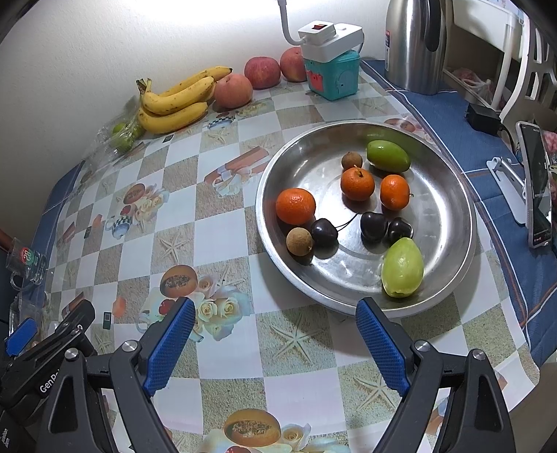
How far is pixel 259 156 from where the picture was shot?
11.91 inches

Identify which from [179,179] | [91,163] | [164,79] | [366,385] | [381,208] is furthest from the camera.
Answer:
[91,163]

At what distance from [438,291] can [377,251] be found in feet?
0.251

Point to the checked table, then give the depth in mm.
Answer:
(304, 357), 175 mm

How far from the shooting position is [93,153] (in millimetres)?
411

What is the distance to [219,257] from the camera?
9.50 inches

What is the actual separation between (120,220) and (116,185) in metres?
0.109

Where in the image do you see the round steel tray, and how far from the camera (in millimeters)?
(275, 258), 192 millimeters

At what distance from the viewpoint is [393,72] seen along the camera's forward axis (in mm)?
341

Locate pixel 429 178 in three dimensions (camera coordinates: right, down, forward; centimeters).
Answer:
(18.6, -6.1, 22.8)

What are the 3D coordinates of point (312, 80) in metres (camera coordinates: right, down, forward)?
(0.061, -0.264, 0.342)

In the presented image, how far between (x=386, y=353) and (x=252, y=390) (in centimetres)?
15.2

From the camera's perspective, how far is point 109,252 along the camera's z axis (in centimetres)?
28.3

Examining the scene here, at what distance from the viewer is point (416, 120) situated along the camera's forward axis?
28.8 centimetres

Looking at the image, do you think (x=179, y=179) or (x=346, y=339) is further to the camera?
(x=179, y=179)

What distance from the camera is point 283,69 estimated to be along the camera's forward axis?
0.382 metres

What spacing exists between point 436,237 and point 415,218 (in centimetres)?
3.2

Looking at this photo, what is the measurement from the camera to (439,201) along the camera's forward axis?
0.215 meters

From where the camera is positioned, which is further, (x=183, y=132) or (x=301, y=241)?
(x=183, y=132)
